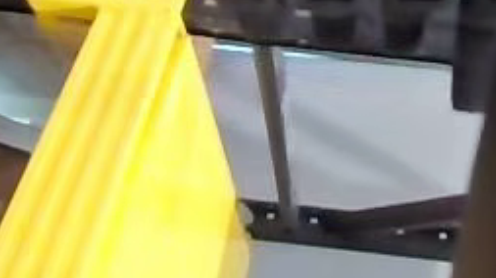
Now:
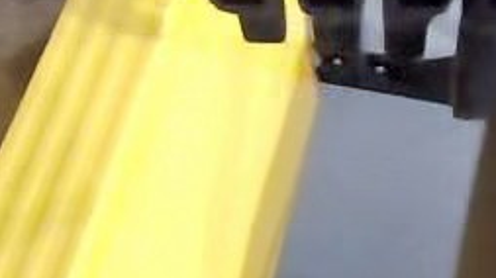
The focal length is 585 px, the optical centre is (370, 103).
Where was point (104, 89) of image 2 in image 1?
out of view
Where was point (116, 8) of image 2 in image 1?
[39, 257]
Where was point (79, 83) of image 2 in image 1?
out of view
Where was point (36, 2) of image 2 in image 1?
out of view
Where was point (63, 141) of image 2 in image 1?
out of view
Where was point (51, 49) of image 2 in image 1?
out of view
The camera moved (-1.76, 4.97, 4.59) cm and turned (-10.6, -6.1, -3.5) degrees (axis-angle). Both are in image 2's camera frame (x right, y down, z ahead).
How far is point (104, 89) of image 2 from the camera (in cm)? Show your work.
Match in image 1: out of view, so can't triangulate
Depth by eye ≈ 23.3 cm
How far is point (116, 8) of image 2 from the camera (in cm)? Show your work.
Match in image 1: (39, 257)
Lens distortion: small
With the camera's turn undone = (39, 257) rotated by (10.6, 6.1, 3.5) degrees = (120, 124)
Parallax in y = 124 - 8 = 116 px
Pixels from centre = 124 - 103 = 21 px
Depth = (focal length × move down - pixels from centre × move ahead) / parallax = (585 × 4.97 - 21 × 4.59) / 116 = (2907.45 - 96.39) / 116 = 2811.06 / 116 = 24.2 cm
